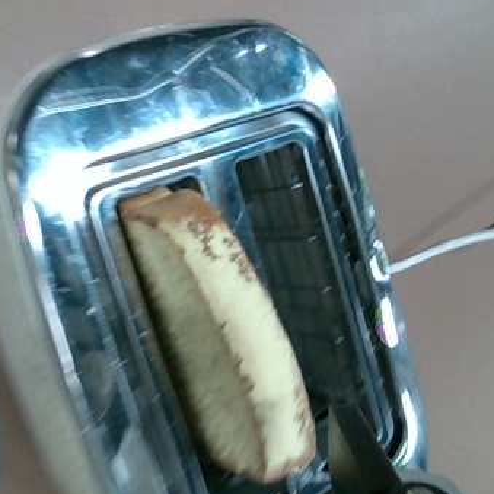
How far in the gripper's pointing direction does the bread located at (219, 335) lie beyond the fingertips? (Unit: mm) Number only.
8

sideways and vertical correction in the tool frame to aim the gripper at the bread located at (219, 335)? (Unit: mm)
16 to the right, 22 up

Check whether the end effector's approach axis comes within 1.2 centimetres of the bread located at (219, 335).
No

